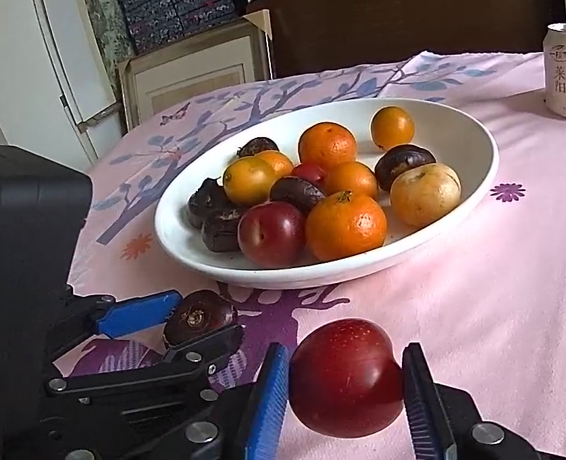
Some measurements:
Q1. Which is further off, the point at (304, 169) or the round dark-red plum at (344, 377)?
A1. the point at (304, 169)

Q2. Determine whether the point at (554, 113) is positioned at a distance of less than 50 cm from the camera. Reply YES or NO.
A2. YES

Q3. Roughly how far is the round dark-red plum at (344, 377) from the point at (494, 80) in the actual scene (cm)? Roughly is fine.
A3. 46 cm

